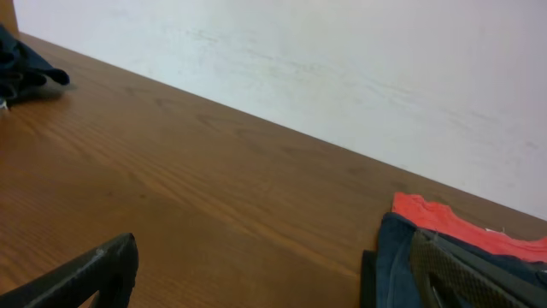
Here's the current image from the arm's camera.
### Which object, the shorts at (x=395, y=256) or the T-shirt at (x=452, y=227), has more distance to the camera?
That's the T-shirt.

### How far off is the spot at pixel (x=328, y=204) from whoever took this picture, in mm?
It's about 425 mm away.

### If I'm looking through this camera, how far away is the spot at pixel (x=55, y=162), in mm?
Maybe 369 mm.

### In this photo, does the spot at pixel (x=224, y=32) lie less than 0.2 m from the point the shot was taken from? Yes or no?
no

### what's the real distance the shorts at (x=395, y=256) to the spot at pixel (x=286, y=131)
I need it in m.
0.361 m or so.

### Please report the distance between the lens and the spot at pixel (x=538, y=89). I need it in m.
0.456 m or so.

